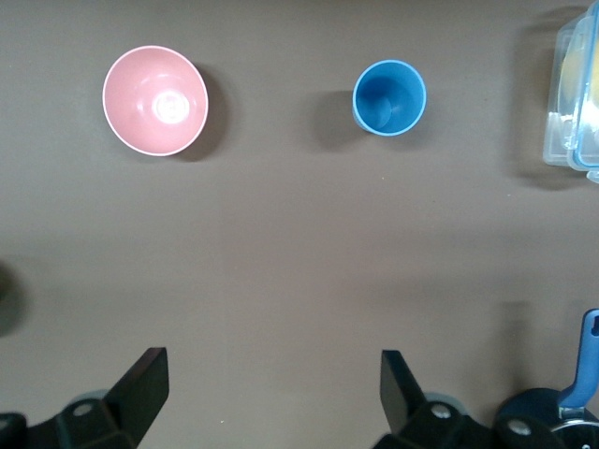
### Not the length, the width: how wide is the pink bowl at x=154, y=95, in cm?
13.2 centimetres

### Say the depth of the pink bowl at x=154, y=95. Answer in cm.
50.0 centimetres

